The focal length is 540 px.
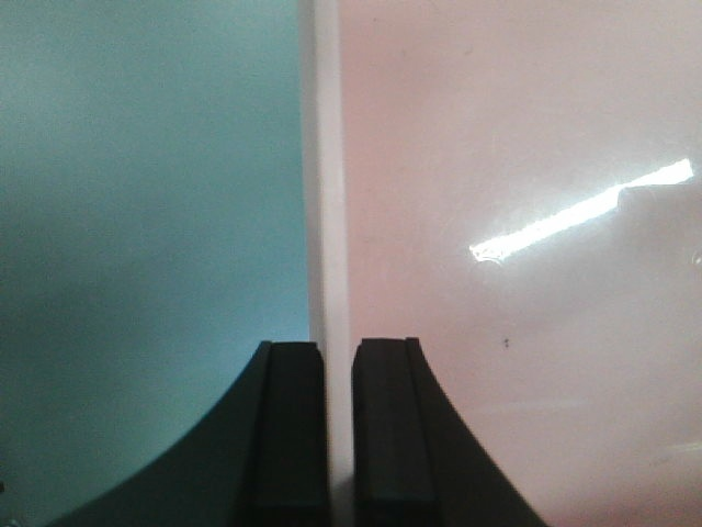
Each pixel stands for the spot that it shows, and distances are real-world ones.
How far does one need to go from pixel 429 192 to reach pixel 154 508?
0.16 metres

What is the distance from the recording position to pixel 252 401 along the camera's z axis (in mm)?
87

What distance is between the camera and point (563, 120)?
20.7cm

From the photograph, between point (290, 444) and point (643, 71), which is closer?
point (290, 444)

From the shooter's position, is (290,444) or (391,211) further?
(391,211)

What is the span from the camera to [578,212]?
0.21m

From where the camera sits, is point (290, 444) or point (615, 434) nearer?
point (290, 444)

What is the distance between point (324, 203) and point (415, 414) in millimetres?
64

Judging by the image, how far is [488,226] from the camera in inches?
7.93

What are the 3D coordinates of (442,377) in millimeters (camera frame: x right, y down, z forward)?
(38, 51, 200)

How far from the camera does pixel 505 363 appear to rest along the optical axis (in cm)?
20.0

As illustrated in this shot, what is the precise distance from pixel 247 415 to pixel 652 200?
19.3 centimetres

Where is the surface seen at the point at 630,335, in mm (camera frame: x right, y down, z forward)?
(110, 37, 207)

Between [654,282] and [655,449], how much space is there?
2.47 inches

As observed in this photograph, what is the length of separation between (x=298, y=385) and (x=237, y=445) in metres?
0.02

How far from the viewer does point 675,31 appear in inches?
8.14

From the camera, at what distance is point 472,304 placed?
20.2 cm

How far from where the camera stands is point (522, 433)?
199mm

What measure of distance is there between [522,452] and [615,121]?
12.9cm

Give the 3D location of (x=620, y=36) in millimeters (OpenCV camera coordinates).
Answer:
(104, -74, 202)

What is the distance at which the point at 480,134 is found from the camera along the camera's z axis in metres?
0.21
